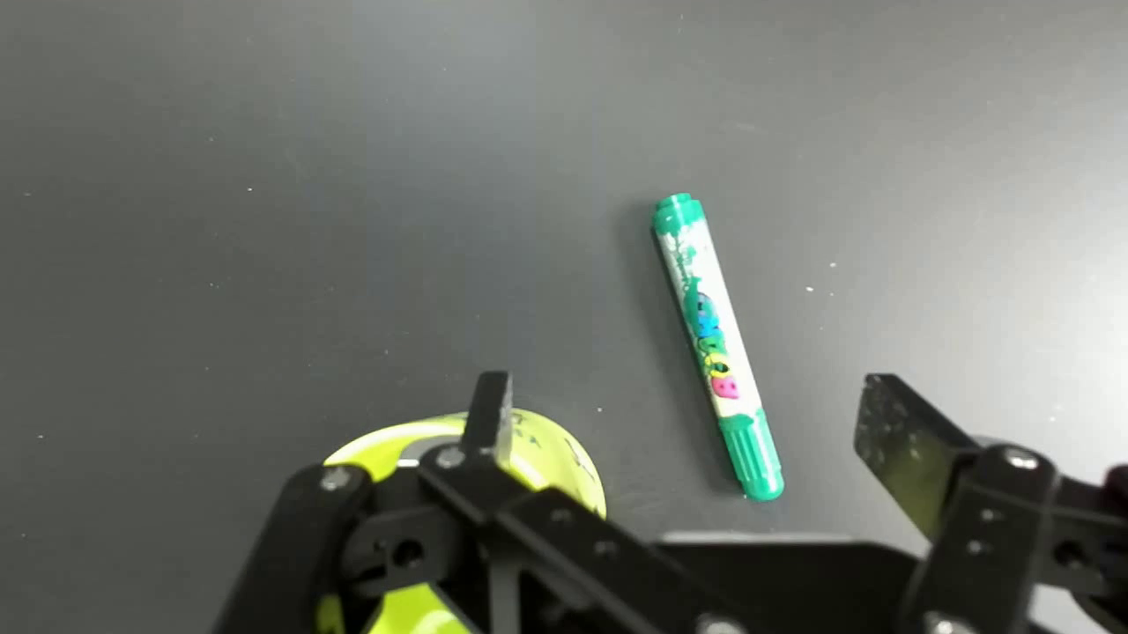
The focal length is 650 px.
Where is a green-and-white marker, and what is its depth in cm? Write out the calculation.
Location: (713, 327)
Endpoints: (670, 195), (764, 501)
Span in the image = √((764 - 670)² + (501 - 195)²) = 320 px
Physical span ≈ 12.1 cm
Depth = focal length · physical span / span in the image = 650 · 12.1 / 320 = 24.6 cm
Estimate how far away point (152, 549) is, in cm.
28.0
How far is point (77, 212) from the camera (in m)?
0.296
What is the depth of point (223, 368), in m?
0.282
